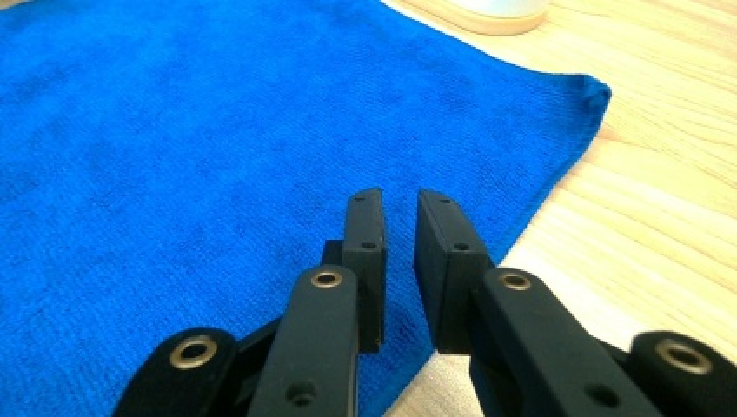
**Question:** For pixel column 720, row 277 and the cloth seen at column 216, row 131, whose distance to the camera is larger?
**Answer:** That's the cloth seen at column 216, row 131.

**Question:** How far apart are pixel column 46, row 242 and the cloth seen at column 216, row 131 in real space, point to point (inches)?
**Answer:** About 3.1 in.

**Question:** Pixel column 245, row 79: less than 5 in from camera?
**Answer:** No.

**Question:** Which has more distance from the camera: pixel column 75, row 68 or pixel column 419, row 337?
**Answer:** Farther: pixel column 75, row 68

**Question:** How far does pixel column 46, row 242 lie from the point of view of this shot (inches)?
**Answer:** Depth: 5.6 in.

**Question:** Say the depth of pixel column 115, row 247. (Unit: inches)
**Answer:** The depth is 5.6 in.

